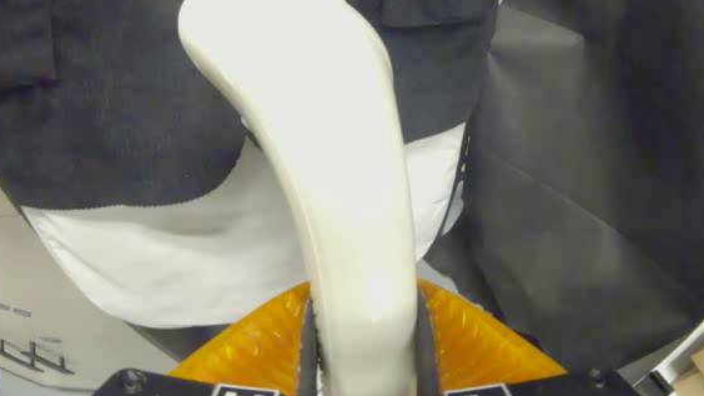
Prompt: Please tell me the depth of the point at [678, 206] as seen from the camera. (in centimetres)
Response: roughly 49.6 centimetres

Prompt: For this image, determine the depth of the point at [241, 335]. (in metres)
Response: roughly 0.109 metres

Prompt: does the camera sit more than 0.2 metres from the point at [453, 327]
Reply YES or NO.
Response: NO

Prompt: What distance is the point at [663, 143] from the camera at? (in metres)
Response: roughly 0.492 metres

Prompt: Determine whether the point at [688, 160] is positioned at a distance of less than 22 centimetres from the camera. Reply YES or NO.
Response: NO

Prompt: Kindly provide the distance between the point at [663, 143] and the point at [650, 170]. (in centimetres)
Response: roughly 5.8 centimetres

